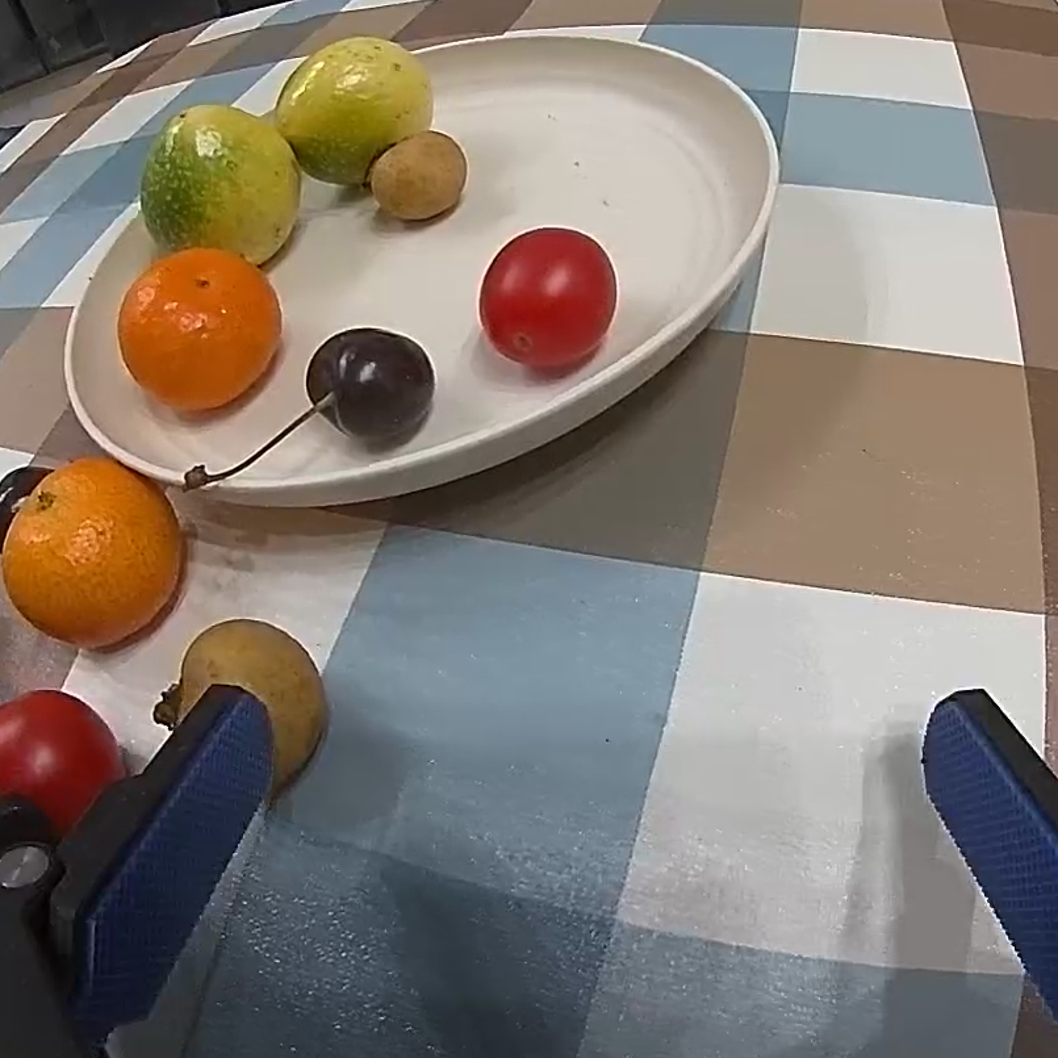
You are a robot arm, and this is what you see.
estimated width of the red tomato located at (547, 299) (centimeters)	2.8
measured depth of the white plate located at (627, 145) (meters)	0.232
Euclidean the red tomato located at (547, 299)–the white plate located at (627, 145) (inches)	3.9
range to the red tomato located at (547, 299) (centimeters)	16.1
